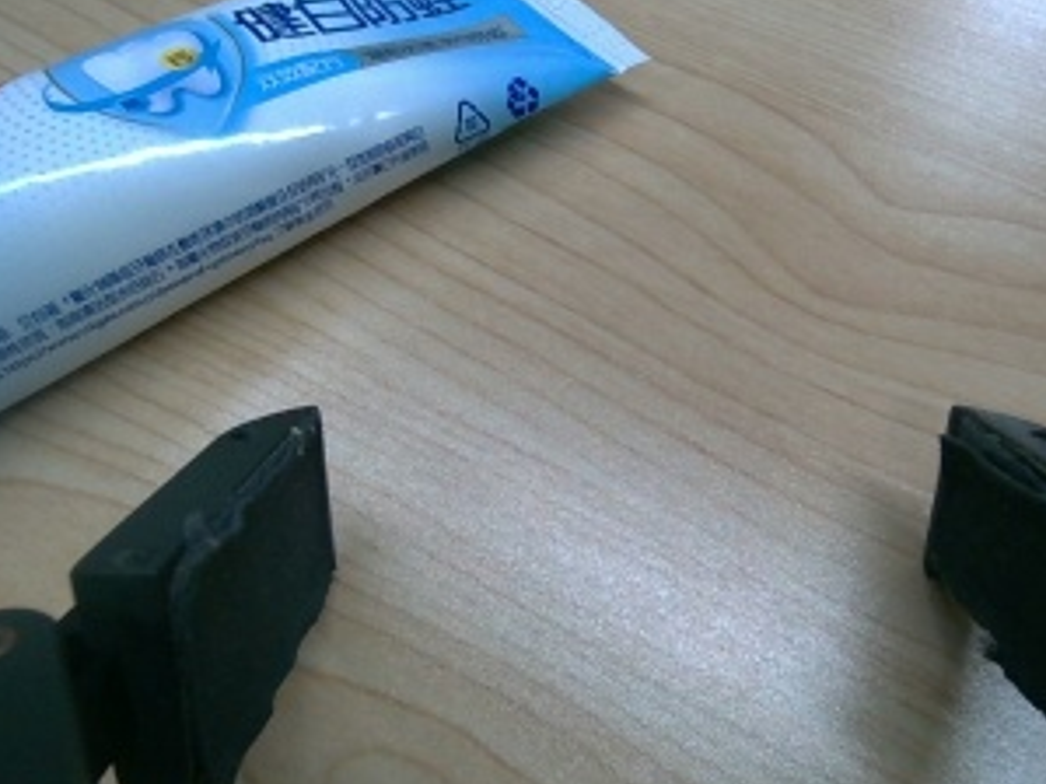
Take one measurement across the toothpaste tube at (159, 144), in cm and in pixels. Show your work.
Actual size ≈ 3.9 cm
Edges: (105, 45), (232, 279)
Apparent size = √((232 − 105)² + (279 − 45)²) = 266 px
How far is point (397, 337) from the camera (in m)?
0.121
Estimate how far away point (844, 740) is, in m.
0.093
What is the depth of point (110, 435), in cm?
11.4
